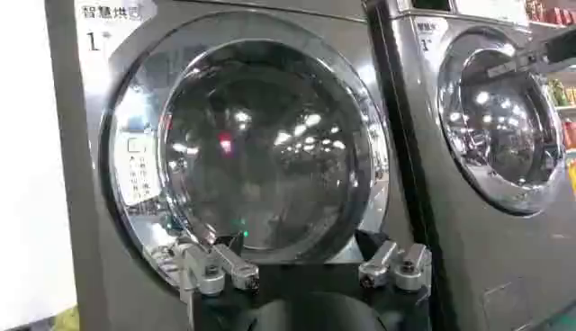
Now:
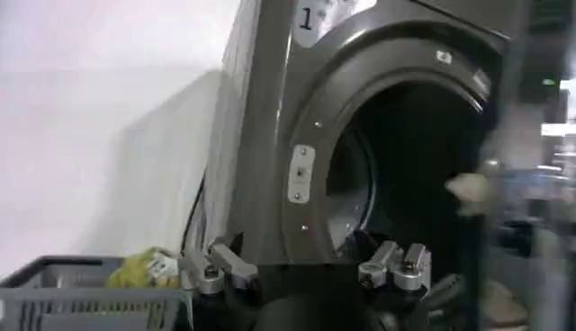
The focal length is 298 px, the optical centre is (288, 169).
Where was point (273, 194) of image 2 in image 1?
[102, 201]
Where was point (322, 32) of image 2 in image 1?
[112, 49]
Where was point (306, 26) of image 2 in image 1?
[93, 48]
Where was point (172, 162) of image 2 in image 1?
hidden
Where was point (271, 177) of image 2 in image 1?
[96, 187]
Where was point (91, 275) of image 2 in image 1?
out of view
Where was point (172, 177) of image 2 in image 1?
hidden
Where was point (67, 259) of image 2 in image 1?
out of view
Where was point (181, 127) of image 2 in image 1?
hidden
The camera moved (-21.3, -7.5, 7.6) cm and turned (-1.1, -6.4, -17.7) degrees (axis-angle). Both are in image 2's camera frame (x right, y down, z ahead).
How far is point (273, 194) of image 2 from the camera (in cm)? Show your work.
Match in image 1: (102, 201)
Lens distortion: small
With the camera's turn undone = (102, 201) rotated by (1.1, 6.4, 17.7) degrees = (145, 144)
Disparity in x = 145 - 273 = -128 px
Pixels from centre = 145 - 288 = -143 px
Depth = (focal length * move right - pixels from centre * move ahead) / disparity = (298 * (-21.3) - (-143) * 7.6) / (-128) = (-6347.4 - (-1086.8)) / (-128) = -5260.6 / (-128) = 41.1 cm
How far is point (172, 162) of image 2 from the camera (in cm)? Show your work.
Match in image 1: hidden, so can't triangulate
Depth by eye ≈ 108.3 cm
